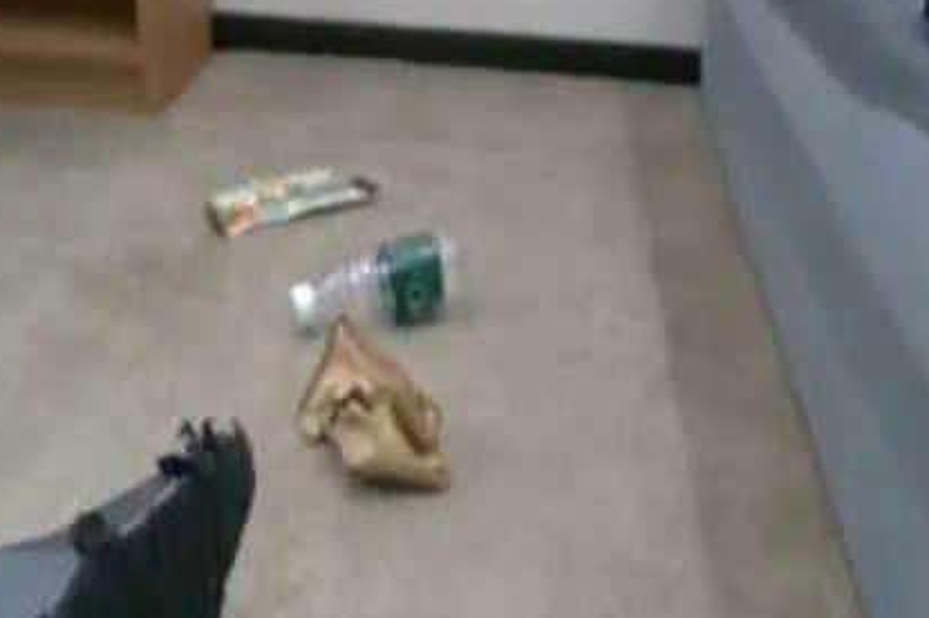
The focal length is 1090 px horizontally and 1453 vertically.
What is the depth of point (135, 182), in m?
1.341
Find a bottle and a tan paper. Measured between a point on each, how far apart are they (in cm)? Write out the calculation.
Bottle: pixel (399, 283), depth ~ 108.9 cm
Tan paper: pixel (361, 406), depth ~ 90.5 cm
Difference across the image ~ 10.1 cm
Depth difference = 108.9 - 90.5 = 18.4 cm
Straight-line distance = sqrt(difference across the image**2 + depth difference**2) = sqrt(10.1**2 + 18.4**2) = 21.0 cm
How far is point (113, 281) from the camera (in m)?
1.136
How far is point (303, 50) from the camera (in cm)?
183.0
